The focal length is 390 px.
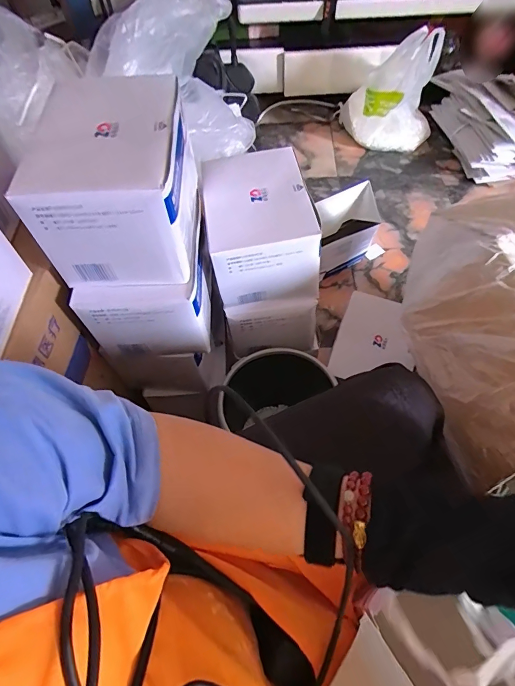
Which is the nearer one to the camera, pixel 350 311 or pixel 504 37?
pixel 350 311

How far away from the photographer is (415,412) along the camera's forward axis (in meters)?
0.508

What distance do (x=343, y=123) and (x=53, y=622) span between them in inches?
74.34

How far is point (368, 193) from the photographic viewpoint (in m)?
1.253

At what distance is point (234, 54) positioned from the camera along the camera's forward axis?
1588 millimetres

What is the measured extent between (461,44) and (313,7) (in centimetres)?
65.8

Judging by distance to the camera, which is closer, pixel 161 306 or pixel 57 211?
pixel 57 211

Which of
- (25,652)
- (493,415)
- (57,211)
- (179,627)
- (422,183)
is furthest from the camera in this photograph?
(422,183)

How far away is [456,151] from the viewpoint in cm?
150.7

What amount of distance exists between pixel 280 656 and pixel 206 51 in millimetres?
1791

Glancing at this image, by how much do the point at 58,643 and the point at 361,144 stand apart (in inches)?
69.99

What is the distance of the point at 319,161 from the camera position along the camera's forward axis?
1.510m

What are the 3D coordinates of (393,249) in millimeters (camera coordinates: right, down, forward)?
(457, -314, 1313)

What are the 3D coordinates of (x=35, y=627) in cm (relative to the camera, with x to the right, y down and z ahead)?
(-9.7, 12.4, 17.2)

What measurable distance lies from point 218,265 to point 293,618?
20.08 inches

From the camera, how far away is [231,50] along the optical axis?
155.7 centimetres

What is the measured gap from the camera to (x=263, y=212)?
0.719 m

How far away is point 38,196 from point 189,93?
1.125m

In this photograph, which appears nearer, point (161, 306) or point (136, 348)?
point (161, 306)

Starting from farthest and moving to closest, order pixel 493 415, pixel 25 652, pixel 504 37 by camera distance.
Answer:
1. pixel 504 37
2. pixel 493 415
3. pixel 25 652

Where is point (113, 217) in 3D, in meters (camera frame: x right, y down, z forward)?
(-0.180, -0.158, 0.488)

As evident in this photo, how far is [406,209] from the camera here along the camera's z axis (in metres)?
1.412

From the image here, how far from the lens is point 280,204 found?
719mm
